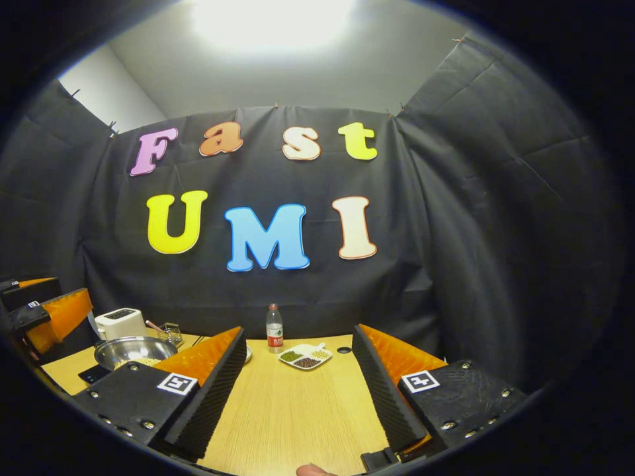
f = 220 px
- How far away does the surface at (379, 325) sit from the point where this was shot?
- It's 0.831 meters away.
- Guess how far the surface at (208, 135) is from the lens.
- That's 0.940 meters.
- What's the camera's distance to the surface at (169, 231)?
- About 0.812 meters from the camera.
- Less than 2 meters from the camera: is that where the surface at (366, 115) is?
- Yes.
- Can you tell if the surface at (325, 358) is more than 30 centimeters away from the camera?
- Yes.
